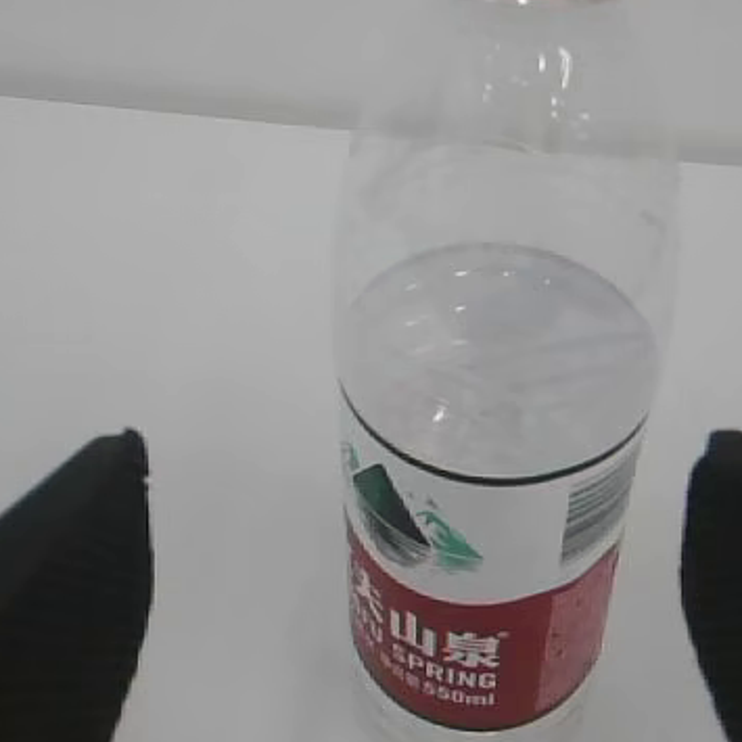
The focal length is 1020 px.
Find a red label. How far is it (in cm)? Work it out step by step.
Location: (492, 667)
Endpoints: (351, 624), (601, 643)
Span in pixels = sqrt((601 - 351)**2 + (643 - 624)**2) = 251 px
True span ~ 5.8 cm
Distance = focal length * true span / span in pixels = 1020 * 5.8 / 251 = 23.6 cm
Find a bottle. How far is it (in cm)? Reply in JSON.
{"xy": [506, 228], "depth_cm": 16.8}
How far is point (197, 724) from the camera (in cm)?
27.1
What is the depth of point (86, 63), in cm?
51.0
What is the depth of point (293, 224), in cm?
44.0
